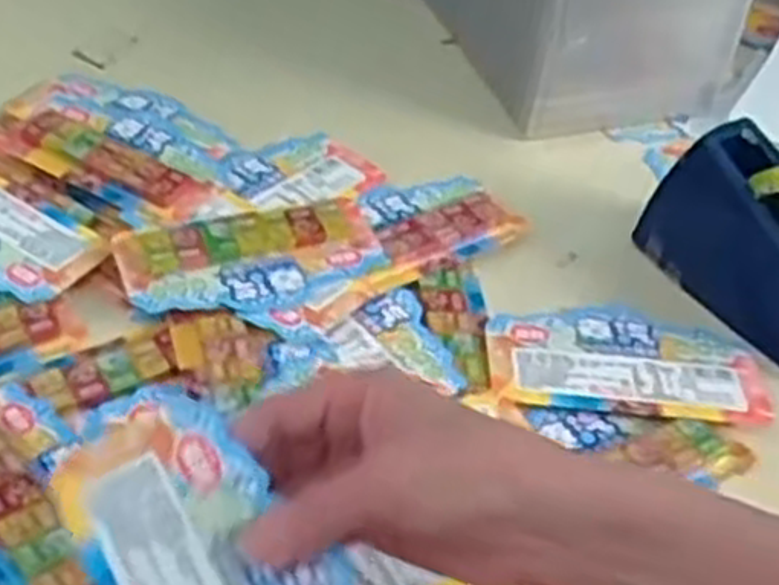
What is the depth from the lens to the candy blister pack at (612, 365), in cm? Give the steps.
Edges: (486, 349), (765, 376)
Actual size parallel to the image plane ≈ 15.1 cm
Apparent size = √((765 − 486)² + (376 − 349)²) = 280 px
Focal length ≈ 1060 px
Distance = focal length × actual size / apparent size = 1060 × 15.1 / 280 = 57.2 cm
